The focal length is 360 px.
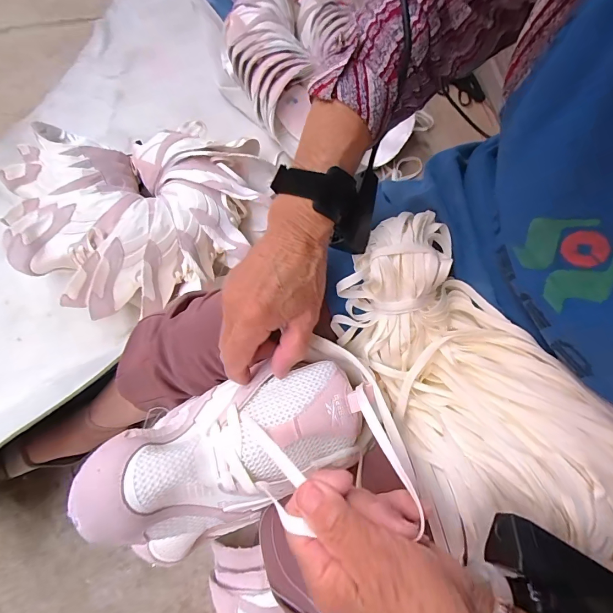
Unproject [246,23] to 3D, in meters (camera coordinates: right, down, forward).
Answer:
(-0.127, -0.605, 0.746)

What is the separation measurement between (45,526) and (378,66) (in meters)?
0.813

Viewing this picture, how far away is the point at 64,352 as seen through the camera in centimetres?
72.2

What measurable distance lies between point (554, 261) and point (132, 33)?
1.174 metres

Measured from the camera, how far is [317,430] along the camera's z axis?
0.282 metres

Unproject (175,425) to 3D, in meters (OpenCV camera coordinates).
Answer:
(-0.109, 0.099, 0.318)

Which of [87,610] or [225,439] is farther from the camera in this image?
[87,610]

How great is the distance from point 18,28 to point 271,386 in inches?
51.26

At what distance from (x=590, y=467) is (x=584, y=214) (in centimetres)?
18.0

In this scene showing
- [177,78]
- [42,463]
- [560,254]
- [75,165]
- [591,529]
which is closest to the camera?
[560,254]

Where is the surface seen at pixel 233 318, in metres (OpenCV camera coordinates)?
(-0.053, 0.008, 0.265)

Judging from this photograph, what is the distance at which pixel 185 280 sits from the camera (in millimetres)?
677

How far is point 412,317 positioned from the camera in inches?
12.37

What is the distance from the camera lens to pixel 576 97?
186mm

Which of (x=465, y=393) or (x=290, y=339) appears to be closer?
(x=290, y=339)

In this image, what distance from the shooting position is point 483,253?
31.6 centimetres

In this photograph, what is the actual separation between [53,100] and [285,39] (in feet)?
1.929

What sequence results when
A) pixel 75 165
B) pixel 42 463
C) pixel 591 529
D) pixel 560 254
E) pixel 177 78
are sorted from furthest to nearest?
1. pixel 177 78
2. pixel 75 165
3. pixel 42 463
4. pixel 591 529
5. pixel 560 254

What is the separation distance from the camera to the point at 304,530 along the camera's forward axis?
20.9 centimetres

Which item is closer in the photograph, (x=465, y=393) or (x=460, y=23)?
(x=460, y=23)

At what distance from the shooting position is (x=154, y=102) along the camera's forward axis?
0.893 metres

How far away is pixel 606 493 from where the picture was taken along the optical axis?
9.95 inches

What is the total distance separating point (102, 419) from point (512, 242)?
57.2cm
